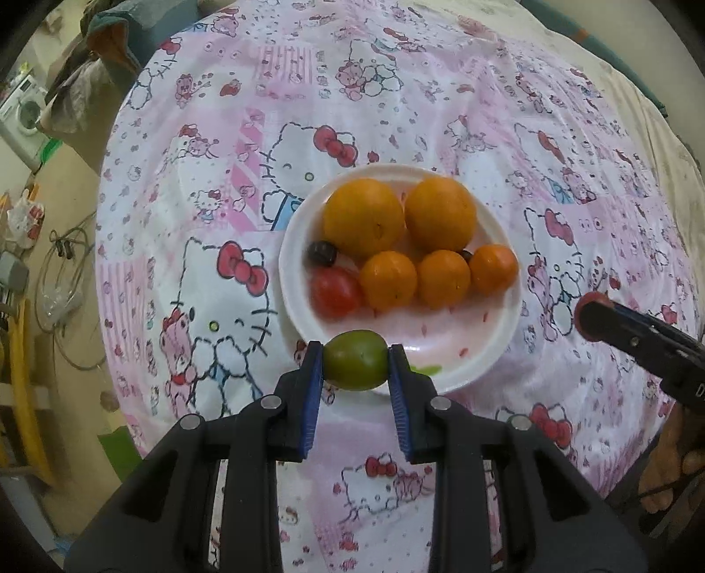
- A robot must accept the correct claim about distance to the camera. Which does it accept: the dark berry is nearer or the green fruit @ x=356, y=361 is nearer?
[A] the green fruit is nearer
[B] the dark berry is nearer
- A
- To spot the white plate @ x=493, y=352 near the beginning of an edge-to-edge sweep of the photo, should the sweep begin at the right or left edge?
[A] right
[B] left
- A
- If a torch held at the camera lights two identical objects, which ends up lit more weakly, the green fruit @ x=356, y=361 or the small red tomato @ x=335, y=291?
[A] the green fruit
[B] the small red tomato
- B
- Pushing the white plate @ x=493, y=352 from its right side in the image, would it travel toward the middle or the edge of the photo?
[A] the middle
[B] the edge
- A
